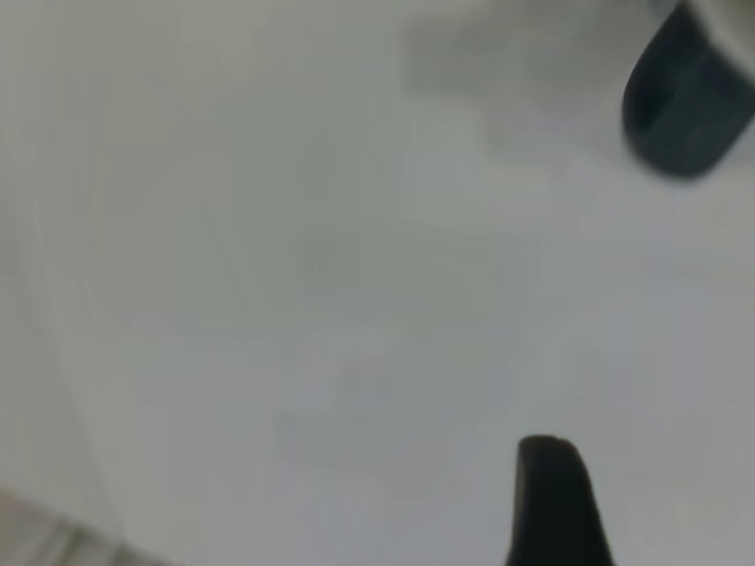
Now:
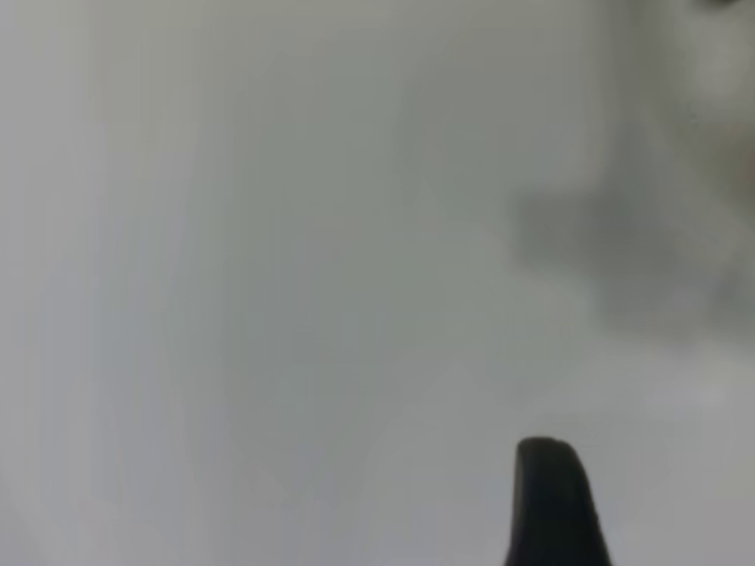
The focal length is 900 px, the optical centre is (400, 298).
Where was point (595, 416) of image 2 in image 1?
out of view
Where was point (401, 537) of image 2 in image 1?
out of view
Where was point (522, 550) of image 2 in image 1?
on the gripper
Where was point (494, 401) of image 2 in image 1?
out of view
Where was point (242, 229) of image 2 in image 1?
out of view
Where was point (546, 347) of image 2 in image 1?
out of view
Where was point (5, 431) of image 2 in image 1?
out of view
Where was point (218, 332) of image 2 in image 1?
out of view
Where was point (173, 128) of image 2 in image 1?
out of view
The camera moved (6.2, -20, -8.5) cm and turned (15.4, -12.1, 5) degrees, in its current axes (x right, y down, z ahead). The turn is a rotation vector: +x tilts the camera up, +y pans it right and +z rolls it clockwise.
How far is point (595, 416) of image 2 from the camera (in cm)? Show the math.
Match in image 1: out of view, so can't triangulate
Depth ~ 25.8 cm
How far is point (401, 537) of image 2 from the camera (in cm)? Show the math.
Match in image 1: out of view, so can't triangulate
Depth ~ 30.6 cm
